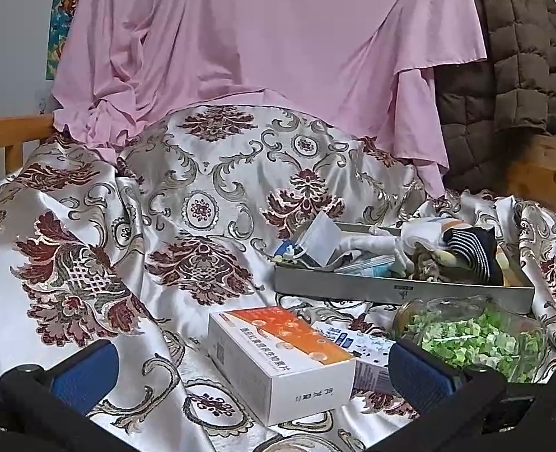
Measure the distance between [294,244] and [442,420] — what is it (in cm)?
47.1

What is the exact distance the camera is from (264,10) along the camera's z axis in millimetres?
1180

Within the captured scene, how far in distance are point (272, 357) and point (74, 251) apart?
0.20 metres

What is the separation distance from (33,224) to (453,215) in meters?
0.85

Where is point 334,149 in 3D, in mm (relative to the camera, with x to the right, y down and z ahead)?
(122, -165, 887)

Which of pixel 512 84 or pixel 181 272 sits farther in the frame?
pixel 512 84

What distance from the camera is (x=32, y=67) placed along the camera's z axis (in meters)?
1.19

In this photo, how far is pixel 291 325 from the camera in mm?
372

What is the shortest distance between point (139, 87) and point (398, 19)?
78.5cm

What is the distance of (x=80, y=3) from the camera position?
109.7 cm

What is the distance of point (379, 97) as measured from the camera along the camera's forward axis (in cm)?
118.9

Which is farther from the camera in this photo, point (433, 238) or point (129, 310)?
point (433, 238)

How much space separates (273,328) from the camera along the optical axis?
0.36 meters

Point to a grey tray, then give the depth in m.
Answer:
(403, 289), 0.510 m

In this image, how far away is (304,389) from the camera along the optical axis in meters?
0.29

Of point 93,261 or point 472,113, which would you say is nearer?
point 93,261

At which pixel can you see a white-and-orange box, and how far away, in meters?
(283, 364), 0.298 meters

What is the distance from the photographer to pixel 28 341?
0.25m

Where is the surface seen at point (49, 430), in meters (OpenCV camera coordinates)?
(-0.042, 0.037, 0.062)
